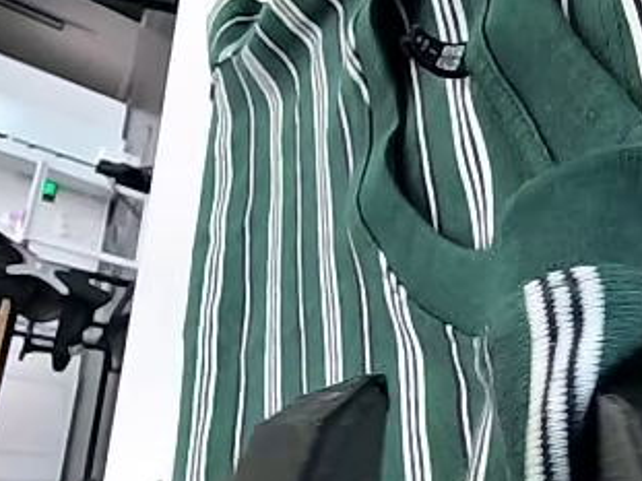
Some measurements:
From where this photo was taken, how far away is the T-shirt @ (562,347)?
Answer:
3.2 inches
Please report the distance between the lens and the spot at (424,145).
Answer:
7.6 inches
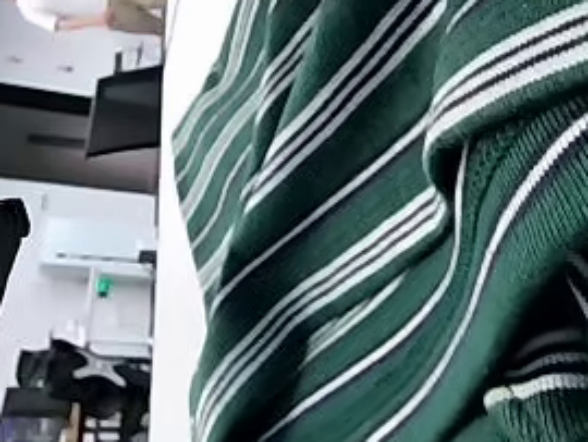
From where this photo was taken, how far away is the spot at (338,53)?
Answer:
6.1 inches
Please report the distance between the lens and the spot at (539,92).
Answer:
3.4 inches
